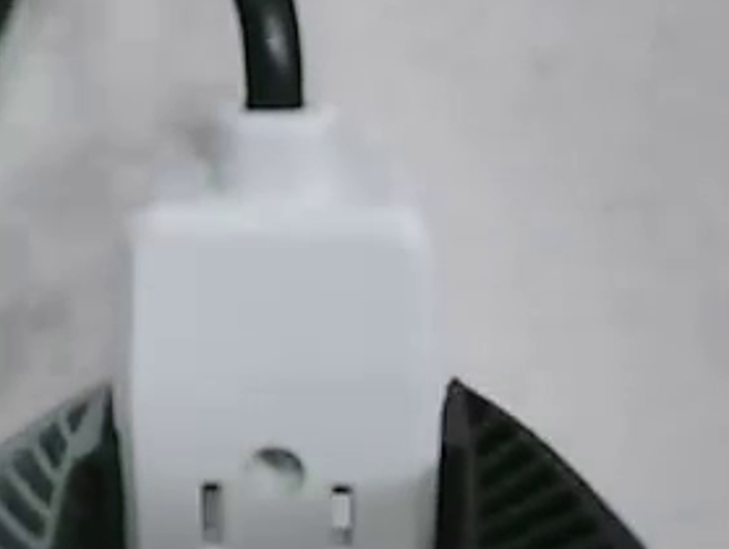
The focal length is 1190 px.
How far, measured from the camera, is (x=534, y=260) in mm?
144

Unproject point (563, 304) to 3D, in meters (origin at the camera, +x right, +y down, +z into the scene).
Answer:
(0.023, 0.003, 0.147)

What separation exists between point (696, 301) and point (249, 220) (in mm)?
63

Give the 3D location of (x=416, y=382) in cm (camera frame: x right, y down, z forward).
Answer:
(0.5, 1.0, 11.1)

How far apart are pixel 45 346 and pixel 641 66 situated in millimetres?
78

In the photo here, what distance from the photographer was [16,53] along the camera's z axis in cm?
13.1

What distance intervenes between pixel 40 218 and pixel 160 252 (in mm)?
36

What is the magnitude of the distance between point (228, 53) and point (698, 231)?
2.30 inches

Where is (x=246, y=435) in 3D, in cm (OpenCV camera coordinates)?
(-1.1, 1.5, 11.1)

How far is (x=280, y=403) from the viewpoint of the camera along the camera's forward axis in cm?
11.0

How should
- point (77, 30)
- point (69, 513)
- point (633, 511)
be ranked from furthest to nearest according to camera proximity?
1. point (633, 511)
2. point (77, 30)
3. point (69, 513)

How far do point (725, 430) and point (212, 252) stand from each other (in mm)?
76

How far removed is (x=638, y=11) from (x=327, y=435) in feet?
0.195

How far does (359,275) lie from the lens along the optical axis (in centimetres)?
10.9

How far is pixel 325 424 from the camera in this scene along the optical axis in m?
0.111

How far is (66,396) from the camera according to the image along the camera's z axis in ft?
0.485

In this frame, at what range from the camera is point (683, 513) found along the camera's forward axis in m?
0.158

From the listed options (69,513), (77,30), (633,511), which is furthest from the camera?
(633,511)

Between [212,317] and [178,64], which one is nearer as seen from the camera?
[212,317]

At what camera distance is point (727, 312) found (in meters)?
0.148

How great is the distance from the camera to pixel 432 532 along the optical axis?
0.114 m

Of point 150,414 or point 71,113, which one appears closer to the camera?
point 150,414

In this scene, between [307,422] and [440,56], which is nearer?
[307,422]
